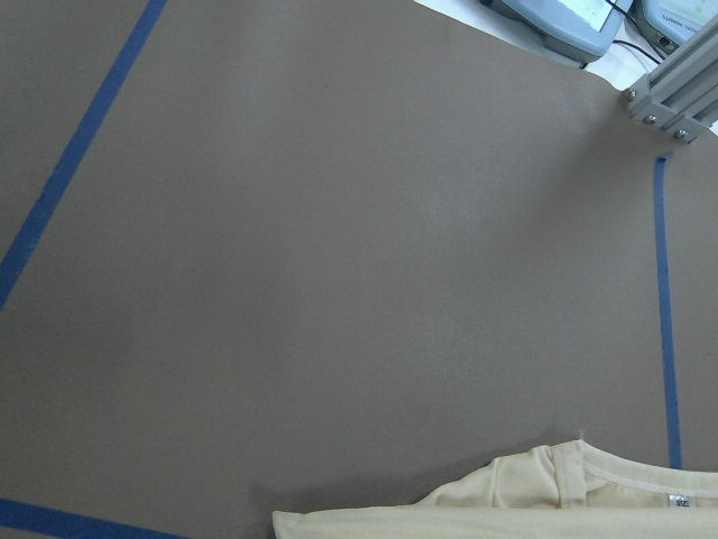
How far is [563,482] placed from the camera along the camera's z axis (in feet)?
0.97

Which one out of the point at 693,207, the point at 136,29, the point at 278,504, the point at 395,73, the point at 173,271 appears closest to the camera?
the point at 278,504

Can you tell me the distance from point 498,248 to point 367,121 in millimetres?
123

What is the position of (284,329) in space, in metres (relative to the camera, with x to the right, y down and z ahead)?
(-0.041, 0.031, 0.284)

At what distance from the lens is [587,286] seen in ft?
1.19

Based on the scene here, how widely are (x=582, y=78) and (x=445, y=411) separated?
0.32m

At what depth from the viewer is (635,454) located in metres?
0.32

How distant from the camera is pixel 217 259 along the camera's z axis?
0.29m

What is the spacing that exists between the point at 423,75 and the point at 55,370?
12.01 inches

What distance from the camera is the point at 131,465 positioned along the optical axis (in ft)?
0.78

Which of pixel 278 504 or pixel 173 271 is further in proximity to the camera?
pixel 173 271

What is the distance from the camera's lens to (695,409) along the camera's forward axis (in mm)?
351

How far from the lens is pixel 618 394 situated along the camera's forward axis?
336 mm

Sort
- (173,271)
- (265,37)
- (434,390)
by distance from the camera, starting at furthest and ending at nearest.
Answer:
1. (265,37)
2. (434,390)
3. (173,271)

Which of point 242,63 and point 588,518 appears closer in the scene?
point 588,518

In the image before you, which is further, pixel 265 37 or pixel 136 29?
pixel 265 37

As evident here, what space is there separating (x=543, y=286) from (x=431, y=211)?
9.1 cm

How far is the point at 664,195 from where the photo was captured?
1.385 ft

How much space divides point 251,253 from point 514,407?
17.8 cm

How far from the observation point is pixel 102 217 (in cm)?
27.5

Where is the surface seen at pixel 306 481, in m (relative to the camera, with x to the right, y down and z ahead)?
(-0.026, 0.104, 0.259)

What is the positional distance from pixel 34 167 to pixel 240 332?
13.9cm

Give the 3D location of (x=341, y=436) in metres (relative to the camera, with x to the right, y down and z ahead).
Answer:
(-0.009, 0.085, 0.272)
